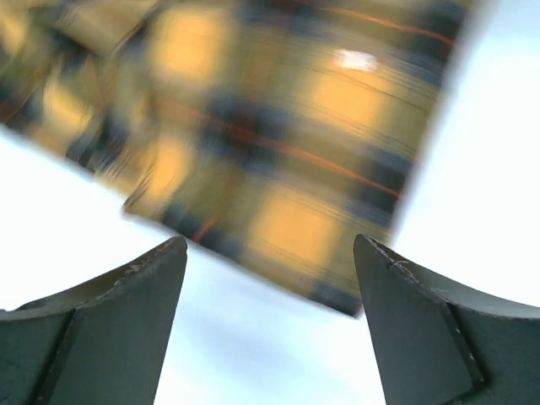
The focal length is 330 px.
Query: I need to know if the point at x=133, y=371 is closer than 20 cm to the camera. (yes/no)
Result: Yes.
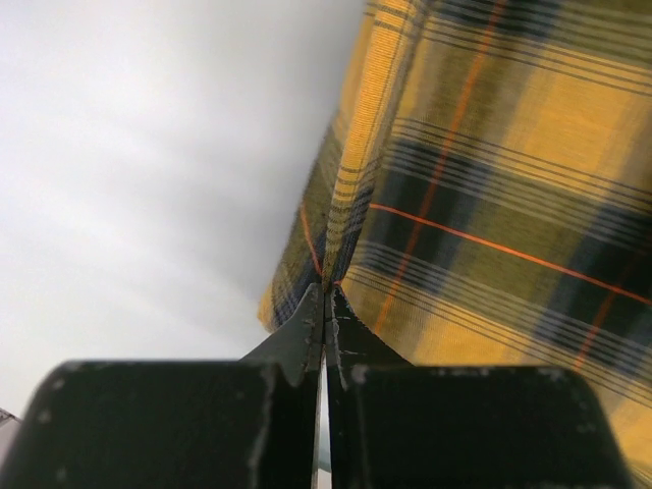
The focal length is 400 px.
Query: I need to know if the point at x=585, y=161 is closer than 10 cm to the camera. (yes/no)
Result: No.
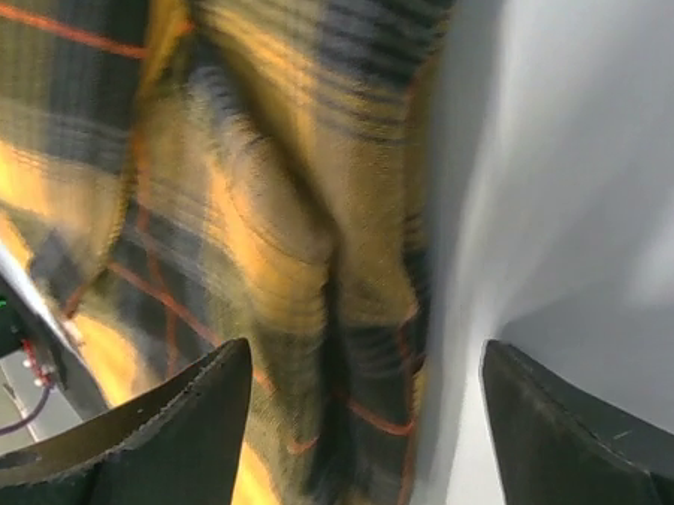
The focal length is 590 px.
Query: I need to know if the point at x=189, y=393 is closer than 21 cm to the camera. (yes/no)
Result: Yes.
